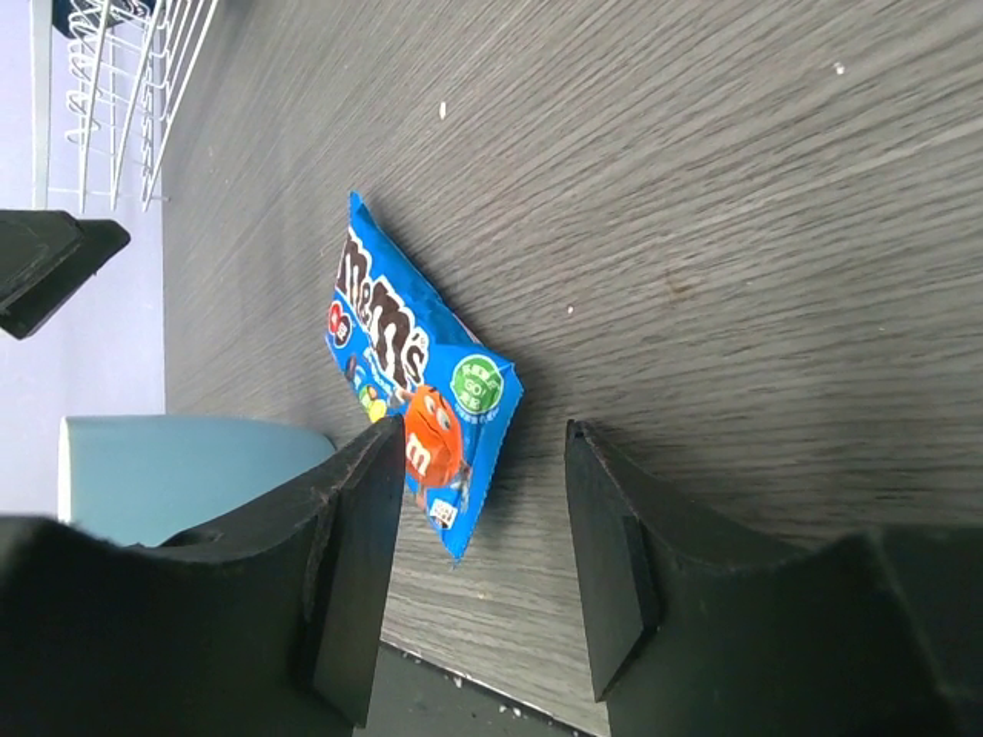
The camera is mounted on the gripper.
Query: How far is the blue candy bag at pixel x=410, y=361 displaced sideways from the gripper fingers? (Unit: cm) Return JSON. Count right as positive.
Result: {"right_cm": -2.2}
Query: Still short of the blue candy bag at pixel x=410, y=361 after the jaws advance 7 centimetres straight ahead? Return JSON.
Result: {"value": false}
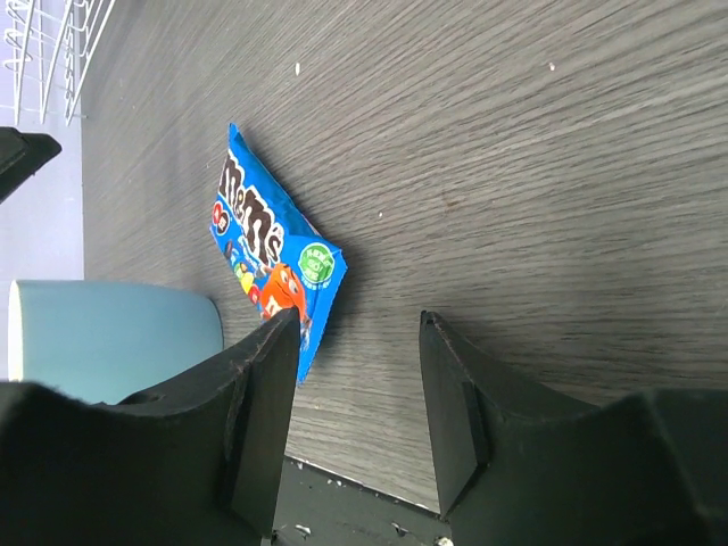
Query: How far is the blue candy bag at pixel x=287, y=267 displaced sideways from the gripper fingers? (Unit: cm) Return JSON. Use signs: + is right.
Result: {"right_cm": -3.1}
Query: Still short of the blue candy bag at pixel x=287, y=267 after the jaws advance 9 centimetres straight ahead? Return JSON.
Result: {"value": false}
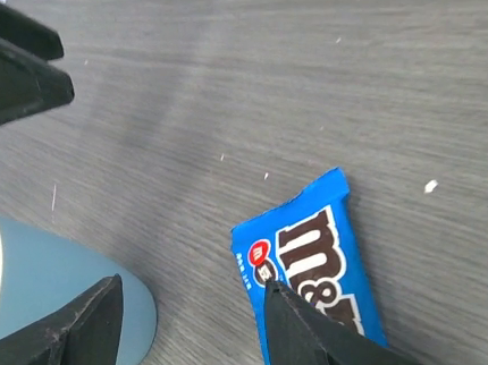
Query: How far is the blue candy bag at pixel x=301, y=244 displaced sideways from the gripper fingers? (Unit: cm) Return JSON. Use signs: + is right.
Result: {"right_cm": 4.7}
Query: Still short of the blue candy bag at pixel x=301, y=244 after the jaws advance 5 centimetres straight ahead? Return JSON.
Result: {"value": false}
